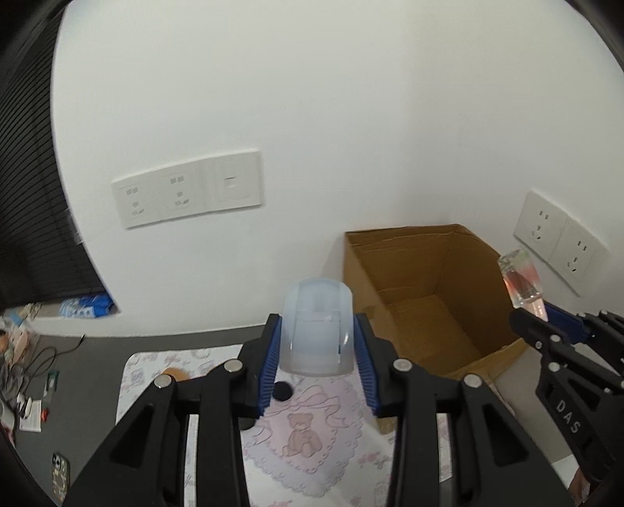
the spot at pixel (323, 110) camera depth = 0.290 m
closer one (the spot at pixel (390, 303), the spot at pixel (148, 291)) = the spot at pixel (148, 291)
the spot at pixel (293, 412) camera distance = 0.346 m
